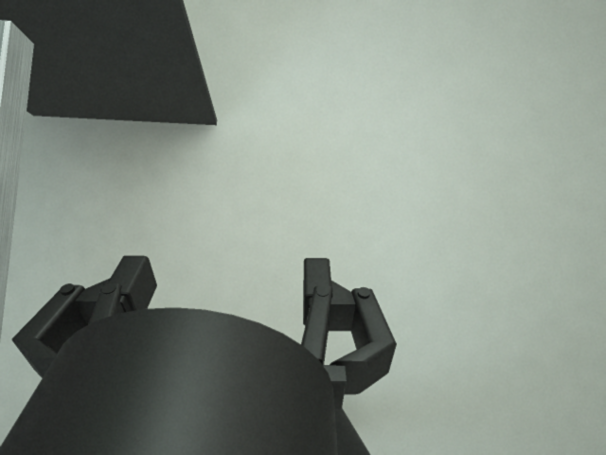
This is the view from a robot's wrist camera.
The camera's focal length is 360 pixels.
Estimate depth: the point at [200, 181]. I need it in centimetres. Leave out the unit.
117
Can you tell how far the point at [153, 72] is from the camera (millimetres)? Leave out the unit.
887
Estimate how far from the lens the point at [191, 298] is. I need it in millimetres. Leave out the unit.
1119
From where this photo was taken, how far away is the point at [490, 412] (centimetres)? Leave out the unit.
118
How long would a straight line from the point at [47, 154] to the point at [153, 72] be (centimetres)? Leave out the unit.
51
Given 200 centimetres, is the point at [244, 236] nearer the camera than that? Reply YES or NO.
YES
